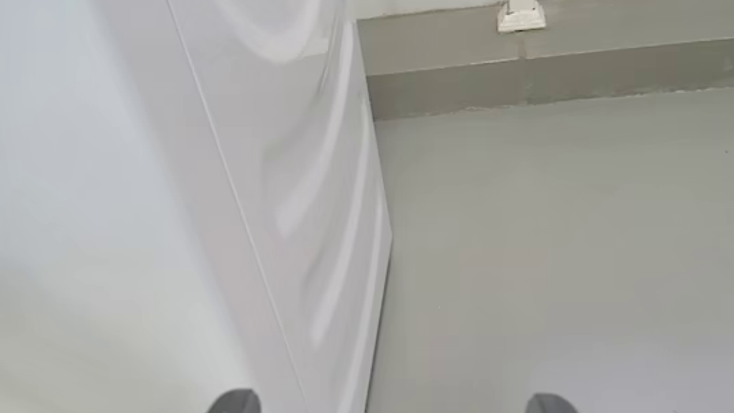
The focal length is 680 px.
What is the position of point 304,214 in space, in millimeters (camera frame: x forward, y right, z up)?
(429, -40, -7)

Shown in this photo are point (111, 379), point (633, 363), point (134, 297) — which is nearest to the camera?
point (134, 297)

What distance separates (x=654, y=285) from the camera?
0.647 meters

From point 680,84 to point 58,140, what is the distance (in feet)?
2.849

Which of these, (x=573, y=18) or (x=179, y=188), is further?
(x=573, y=18)

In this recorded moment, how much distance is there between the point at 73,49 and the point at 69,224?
8.1 centimetres

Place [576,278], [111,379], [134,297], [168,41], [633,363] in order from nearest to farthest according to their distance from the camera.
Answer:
1. [168,41]
2. [134,297]
3. [111,379]
4. [633,363]
5. [576,278]

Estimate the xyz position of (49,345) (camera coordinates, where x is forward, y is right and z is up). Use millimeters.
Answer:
(334, -161, -71)

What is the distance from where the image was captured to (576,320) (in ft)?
2.061

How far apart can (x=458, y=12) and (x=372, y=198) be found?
1.818 feet

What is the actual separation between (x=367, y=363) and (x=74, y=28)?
41.4 cm

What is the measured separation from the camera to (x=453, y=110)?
39.09 inches

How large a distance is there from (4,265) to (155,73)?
0.122 m

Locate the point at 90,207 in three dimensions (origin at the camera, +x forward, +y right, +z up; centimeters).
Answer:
(28.1, -11.5, -0.1)

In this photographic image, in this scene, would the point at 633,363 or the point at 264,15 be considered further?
the point at 633,363

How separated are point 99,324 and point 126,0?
0.156m

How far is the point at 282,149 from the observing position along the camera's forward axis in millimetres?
395

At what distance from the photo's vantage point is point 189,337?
322mm

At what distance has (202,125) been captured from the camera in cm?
29.9

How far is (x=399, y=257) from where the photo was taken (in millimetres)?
764

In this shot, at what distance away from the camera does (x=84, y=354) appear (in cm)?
33.7

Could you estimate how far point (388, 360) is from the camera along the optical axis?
630mm
